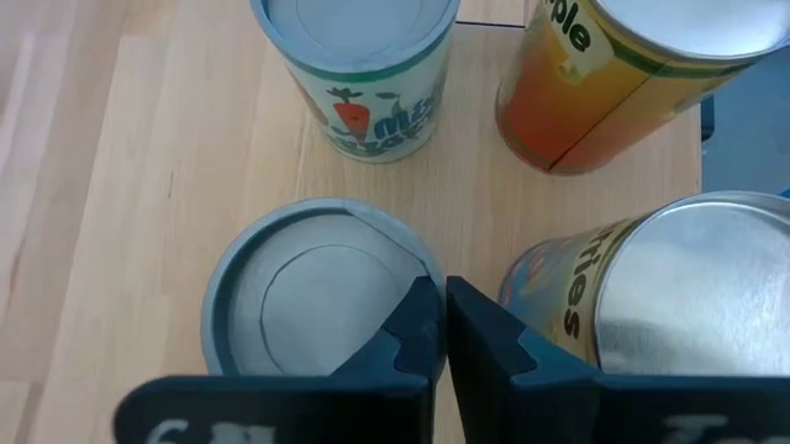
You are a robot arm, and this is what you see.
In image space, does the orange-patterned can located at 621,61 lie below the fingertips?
No.
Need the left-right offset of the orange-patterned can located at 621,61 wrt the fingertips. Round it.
Close to 5 cm to the right.
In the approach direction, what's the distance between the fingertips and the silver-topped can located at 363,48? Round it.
That'd be 4 cm.
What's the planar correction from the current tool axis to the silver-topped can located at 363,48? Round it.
Aligning the claw with the silver-topped can located at 363,48 in the tool frame takes 2 cm to the left and 6 cm up.
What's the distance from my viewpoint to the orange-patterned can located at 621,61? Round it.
The orange-patterned can located at 621,61 sits about 11 cm away.
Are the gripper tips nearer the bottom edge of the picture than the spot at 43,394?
No.
